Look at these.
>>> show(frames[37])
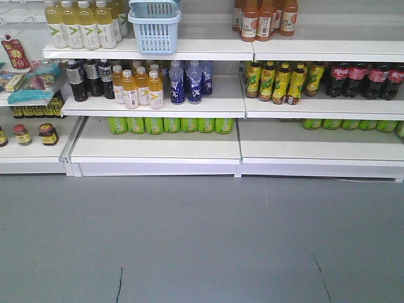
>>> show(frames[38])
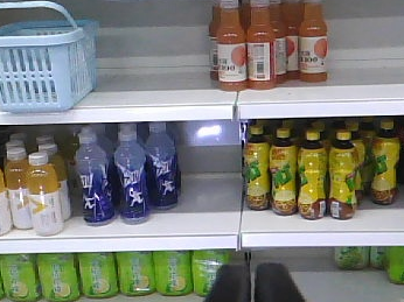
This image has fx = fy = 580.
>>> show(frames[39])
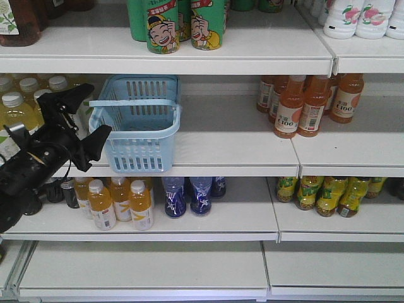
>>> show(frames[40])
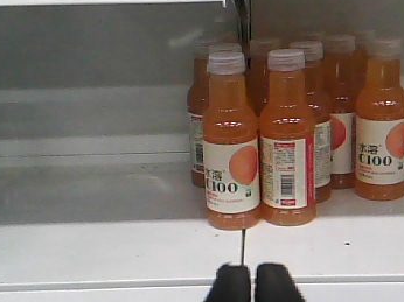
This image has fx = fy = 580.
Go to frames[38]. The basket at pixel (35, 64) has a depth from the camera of one hundred fifteen centimetres.
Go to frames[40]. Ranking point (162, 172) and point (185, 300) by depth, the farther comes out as point (162, 172).
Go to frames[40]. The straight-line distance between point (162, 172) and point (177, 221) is seventeen centimetres.
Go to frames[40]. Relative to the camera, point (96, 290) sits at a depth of fifty-seven centimetres.
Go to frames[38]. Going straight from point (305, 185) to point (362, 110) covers twenty-three centimetres.
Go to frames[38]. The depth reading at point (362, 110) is one hundred fourteen centimetres.
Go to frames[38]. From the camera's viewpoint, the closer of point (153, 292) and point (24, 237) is point (24, 237).
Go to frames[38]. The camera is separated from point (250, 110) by one hundred seventeen centimetres.
